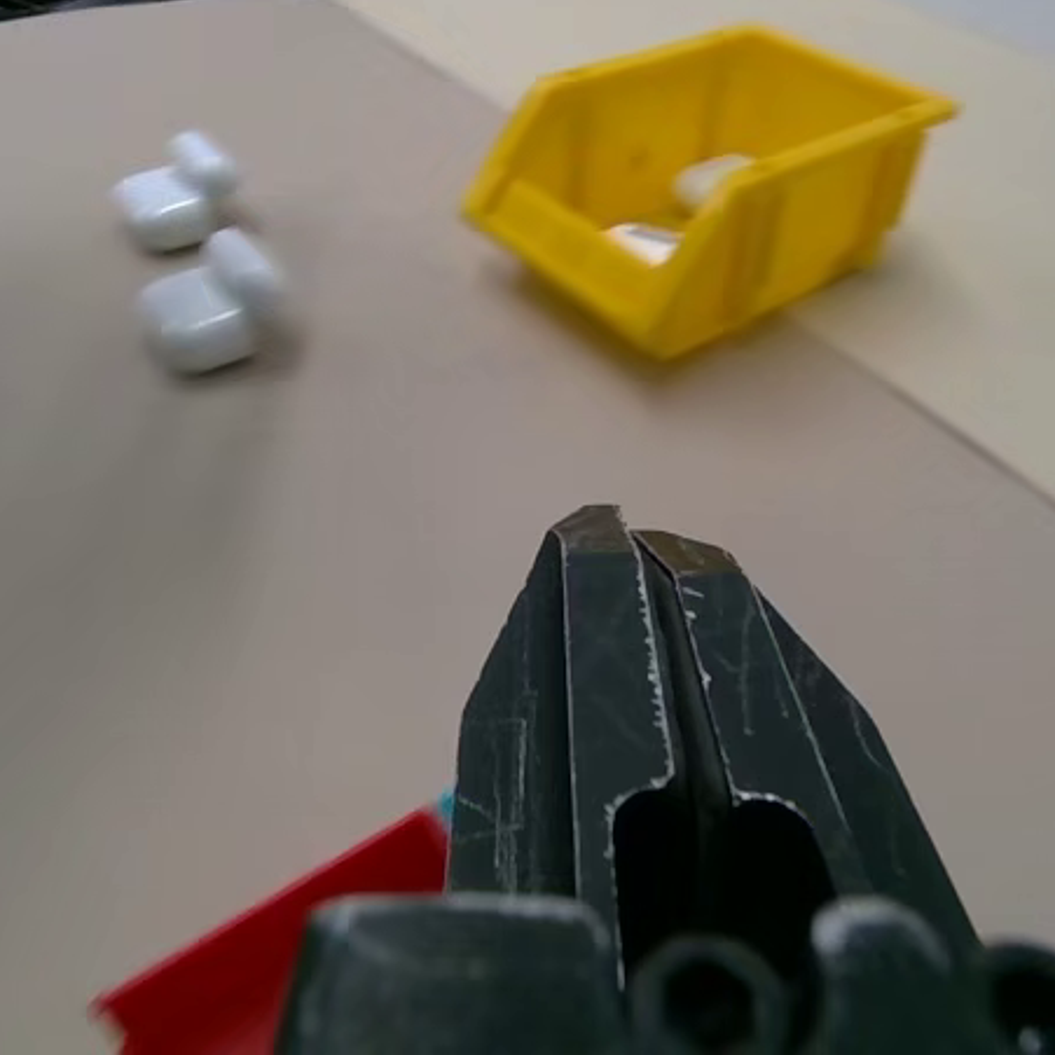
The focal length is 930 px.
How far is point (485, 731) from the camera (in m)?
0.06
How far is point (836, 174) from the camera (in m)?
0.36
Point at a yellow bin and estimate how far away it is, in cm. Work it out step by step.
Position in the image: (585, 160)
Endpoints: (538, 82), (867, 265)
Size in the image = √((867 − 538)² + (265 − 82)²) = 376 px
Real size ≈ 16.2 cm
Depth = focal length × real size ÷ size in the image = 930 × 16.2 ÷ 376 = 40.1 cm
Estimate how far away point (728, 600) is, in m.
0.07
